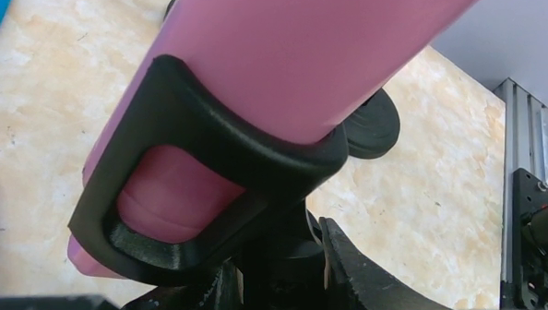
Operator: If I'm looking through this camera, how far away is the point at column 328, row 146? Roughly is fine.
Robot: 0.07 m
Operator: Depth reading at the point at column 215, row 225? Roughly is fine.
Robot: 0.08 m
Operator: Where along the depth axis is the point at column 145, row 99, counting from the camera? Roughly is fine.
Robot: 0.06 m
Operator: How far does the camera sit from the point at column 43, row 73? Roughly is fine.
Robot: 0.29 m
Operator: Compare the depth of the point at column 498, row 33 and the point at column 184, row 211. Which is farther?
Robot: the point at column 498, row 33
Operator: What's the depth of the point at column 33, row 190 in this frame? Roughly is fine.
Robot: 0.24 m
